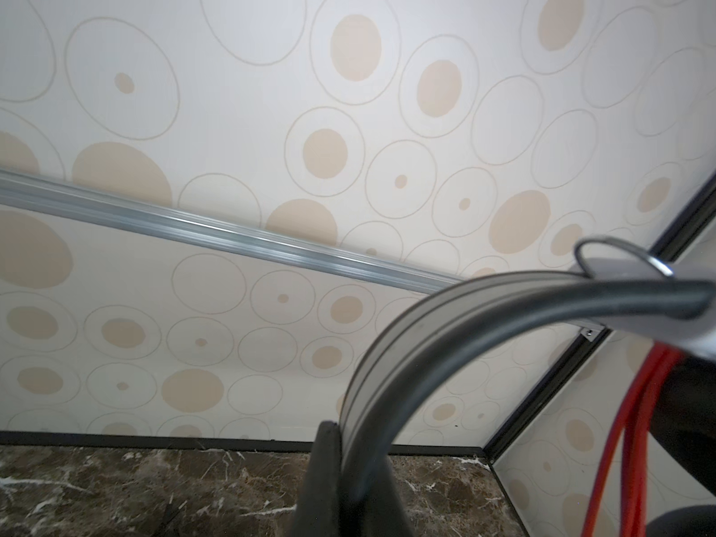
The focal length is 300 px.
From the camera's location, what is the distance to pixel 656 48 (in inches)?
16.35

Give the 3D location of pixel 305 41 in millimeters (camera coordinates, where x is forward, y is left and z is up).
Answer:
(325, 58, 232)

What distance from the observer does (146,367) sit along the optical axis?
0.491 m

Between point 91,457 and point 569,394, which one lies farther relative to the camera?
point 569,394

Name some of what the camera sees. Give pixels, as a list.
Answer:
- red cord (616, 442)
- band (407, 334)

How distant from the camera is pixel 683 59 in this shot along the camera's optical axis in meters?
0.431

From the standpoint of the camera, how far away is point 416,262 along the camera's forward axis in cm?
50.4

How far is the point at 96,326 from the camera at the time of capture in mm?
435

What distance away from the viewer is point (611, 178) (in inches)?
19.82

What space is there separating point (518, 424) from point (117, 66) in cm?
98.3

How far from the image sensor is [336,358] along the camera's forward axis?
578mm

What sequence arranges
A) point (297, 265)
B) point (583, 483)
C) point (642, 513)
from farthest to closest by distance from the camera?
point (583, 483) > point (297, 265) > point (642, 513)

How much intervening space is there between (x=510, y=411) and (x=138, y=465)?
818 mm

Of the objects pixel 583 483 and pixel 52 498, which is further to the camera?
pixel 583 483

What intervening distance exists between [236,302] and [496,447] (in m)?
0.766

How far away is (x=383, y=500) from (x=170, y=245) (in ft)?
1.428

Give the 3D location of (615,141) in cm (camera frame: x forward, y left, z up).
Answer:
(47.2, -38.8, 17.9)

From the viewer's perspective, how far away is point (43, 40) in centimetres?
27.6
